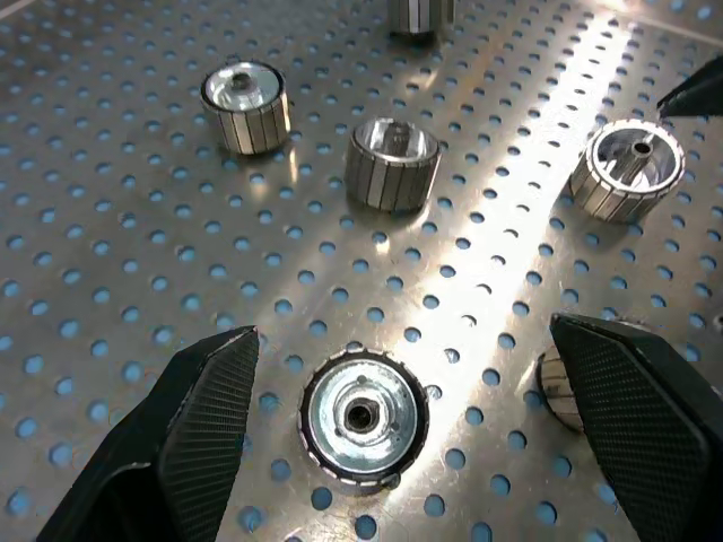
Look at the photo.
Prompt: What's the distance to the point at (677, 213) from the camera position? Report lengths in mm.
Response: I'd estimate 201 millimetres.

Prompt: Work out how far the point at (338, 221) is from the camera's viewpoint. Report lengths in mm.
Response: About 192 millimetres.

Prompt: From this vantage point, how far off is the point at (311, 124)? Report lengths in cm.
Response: About 22.2 centimetres.

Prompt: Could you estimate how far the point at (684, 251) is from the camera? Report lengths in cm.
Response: It's about 19.1 centimetres away.

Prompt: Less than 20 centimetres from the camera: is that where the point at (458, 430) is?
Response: Yes

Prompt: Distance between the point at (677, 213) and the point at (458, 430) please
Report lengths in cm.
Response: About 14.8 centimetres, straight-line.

